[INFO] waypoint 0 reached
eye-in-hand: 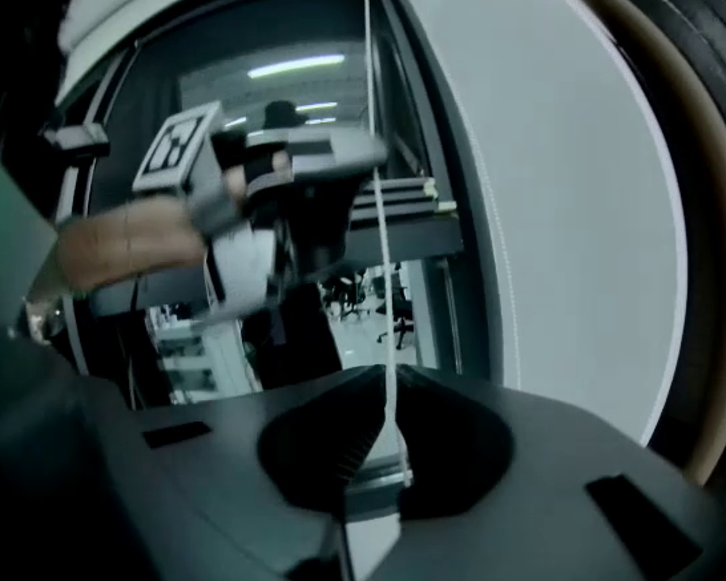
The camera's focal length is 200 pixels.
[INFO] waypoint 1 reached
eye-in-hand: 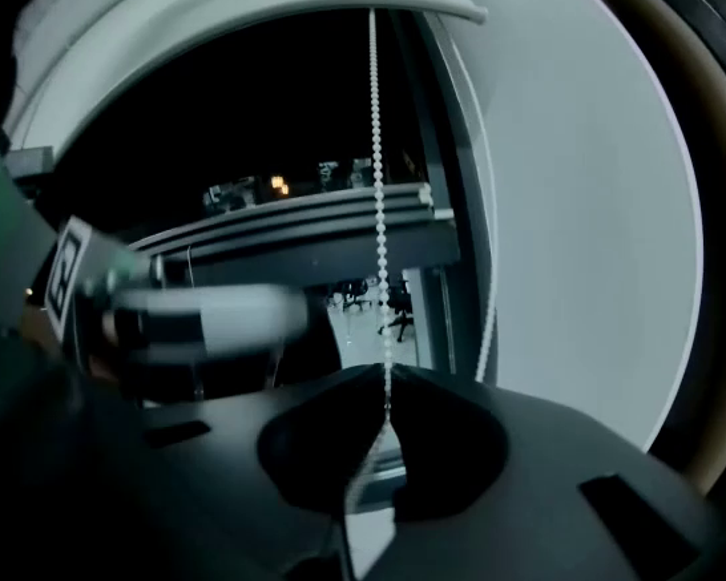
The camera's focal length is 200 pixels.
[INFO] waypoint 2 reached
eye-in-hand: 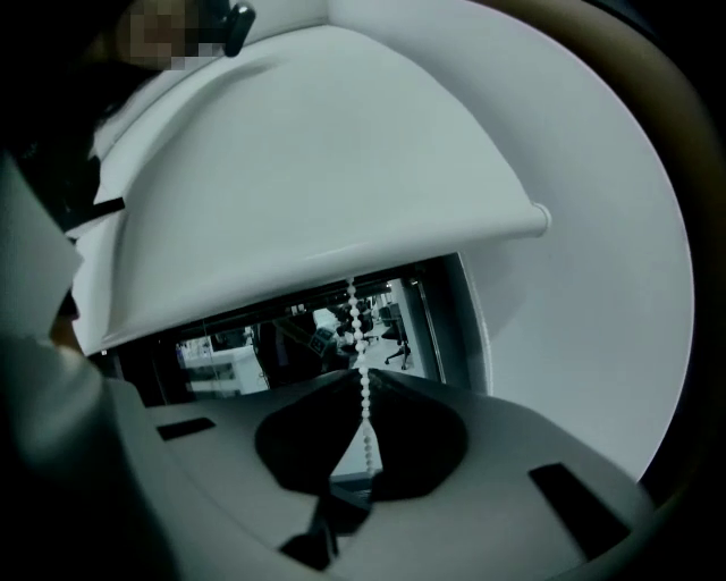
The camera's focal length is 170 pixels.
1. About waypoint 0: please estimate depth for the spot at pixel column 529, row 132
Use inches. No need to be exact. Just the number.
6
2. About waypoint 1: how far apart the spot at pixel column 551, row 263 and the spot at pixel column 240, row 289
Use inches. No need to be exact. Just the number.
11
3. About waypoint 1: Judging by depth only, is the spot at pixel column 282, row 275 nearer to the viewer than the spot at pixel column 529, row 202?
no
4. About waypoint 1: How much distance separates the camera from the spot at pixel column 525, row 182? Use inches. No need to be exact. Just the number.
7
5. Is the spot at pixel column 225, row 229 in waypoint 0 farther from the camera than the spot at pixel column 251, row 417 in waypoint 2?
yes
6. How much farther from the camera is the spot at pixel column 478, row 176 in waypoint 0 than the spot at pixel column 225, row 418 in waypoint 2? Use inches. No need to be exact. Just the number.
9
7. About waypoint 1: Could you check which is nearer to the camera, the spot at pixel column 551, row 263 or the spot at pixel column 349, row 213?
spot at pixel column 551, row 263
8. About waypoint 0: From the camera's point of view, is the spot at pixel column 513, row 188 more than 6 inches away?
yes
